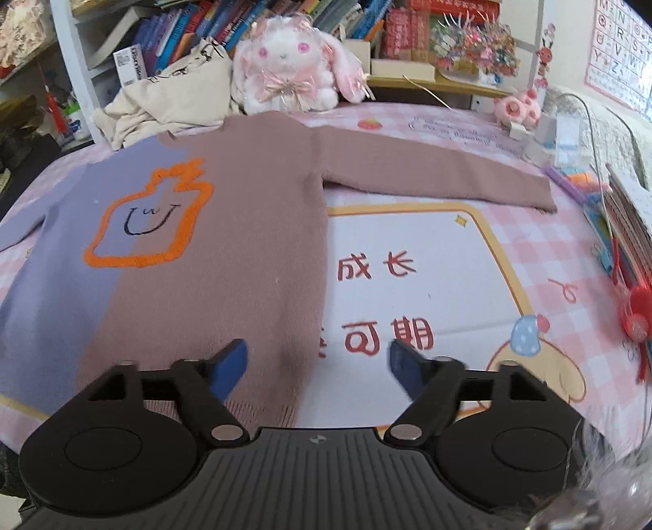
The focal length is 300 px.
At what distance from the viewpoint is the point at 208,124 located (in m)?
0.453

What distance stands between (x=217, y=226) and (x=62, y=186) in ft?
1.222

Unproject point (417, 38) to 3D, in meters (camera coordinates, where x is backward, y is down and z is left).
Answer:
(-0.437, -0.453, -0.199)

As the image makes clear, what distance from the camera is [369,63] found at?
0.461 meters

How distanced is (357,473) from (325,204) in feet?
0.826

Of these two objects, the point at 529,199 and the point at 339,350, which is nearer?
the point at 339,350

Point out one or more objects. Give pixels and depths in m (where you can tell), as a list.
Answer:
- mauve sleeve [440, 175]: 0.314 m
- pink plush rabbit [293, 70]: 0.392 m
- red toy [633, 314]

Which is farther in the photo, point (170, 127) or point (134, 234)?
point (170, 127)

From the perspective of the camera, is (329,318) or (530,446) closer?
(530,446)

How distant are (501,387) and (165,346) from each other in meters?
0.204

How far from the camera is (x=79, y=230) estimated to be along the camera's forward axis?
0.960ft

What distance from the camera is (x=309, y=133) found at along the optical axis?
15.05 inches

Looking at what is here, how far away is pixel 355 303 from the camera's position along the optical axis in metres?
0.219

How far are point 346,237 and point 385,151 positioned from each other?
158mm

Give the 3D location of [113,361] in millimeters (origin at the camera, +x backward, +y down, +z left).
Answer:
(-187, 68, 153)

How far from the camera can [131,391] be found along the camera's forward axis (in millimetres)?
67

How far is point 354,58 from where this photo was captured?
1.366 feet

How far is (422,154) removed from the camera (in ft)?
1.125
